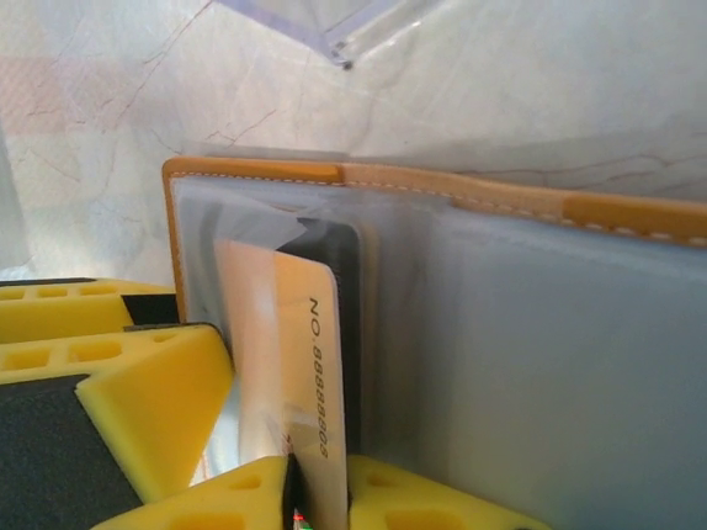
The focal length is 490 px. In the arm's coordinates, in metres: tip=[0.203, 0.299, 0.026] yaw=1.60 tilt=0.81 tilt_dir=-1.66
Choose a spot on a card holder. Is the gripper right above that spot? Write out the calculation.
Card holder: at (532, 342)
Where the gripper would land: (314, 480)
Gap right in the picture ≈ 0.031 m
Gap up in the picture ≈ 0.037 m
Picture right, in the arm's axes = (cos(yaw), sin(yaw)) = (cos(1.60), sin(1.60)) = (-0.029, 1.000)
Picture up, in the arm's axes = (-sin(yaw), cos(yaw)) = (-1.000, -0.029)
Move = gap right * picture right + gap up * picture up = 0.031 * (-0.029, 1.000) + 0.037 * (-1.000, -0.029) = (-0.038, 0.030) m
Goal = tip + move = (0.203, 0.299) + (-0.038, 0.030) = (0.165, 0.329) m
Length of the move = sqrt((-0.038)^2 + 0.030^2) = 0.048 m
Lined up (within 0.02 m)? 0.048 >= 0.02, so no
